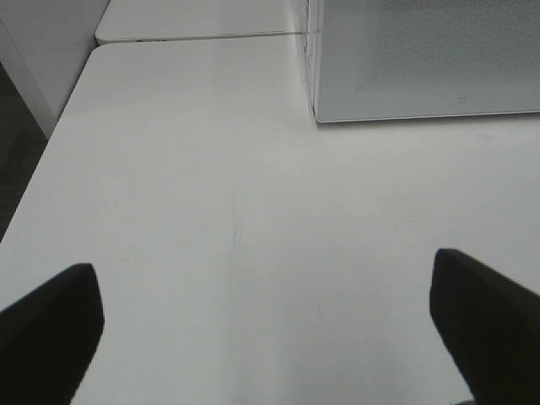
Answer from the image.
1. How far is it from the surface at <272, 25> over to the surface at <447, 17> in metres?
0.365
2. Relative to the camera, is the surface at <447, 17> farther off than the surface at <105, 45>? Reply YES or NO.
NO.
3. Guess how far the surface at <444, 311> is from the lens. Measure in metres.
0.115
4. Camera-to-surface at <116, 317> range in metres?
0.393
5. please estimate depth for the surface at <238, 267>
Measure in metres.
0.423
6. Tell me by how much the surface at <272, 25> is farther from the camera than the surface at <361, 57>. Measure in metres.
0.271
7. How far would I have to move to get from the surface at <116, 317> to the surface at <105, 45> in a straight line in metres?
0.510
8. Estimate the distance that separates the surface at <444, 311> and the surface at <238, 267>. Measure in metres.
0.321
